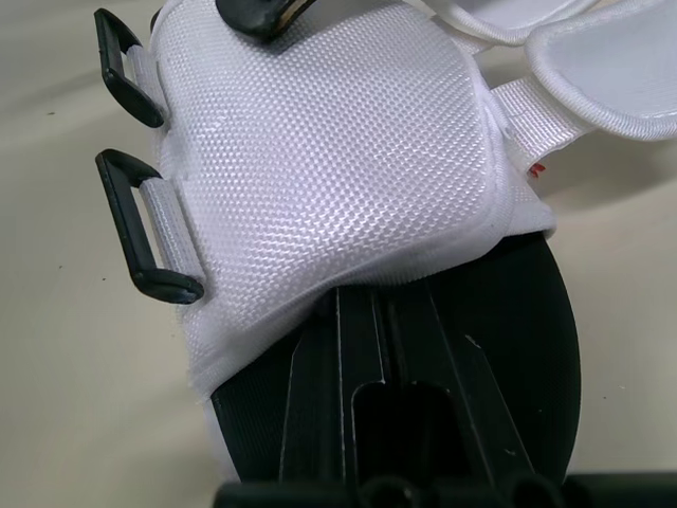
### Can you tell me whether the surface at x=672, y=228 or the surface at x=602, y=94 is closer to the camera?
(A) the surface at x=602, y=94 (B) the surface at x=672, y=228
A

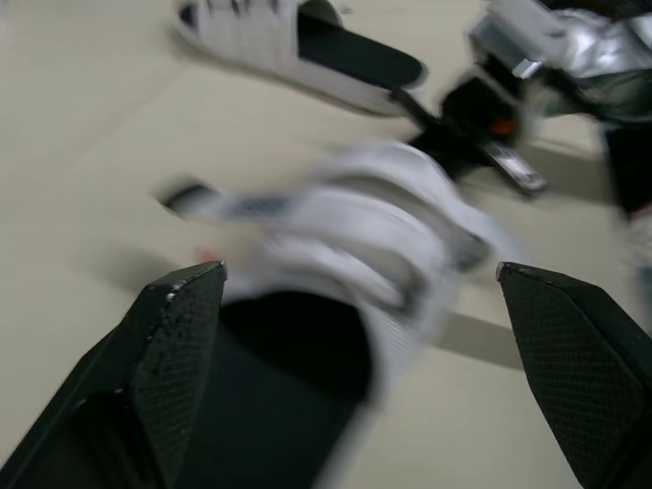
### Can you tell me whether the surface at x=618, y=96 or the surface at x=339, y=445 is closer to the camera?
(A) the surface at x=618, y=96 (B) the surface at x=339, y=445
B

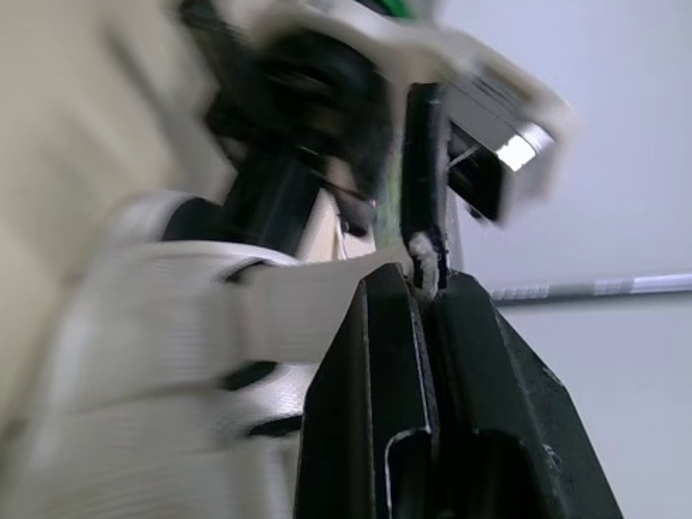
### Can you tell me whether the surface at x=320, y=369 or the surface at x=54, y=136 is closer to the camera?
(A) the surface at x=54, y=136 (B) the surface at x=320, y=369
B

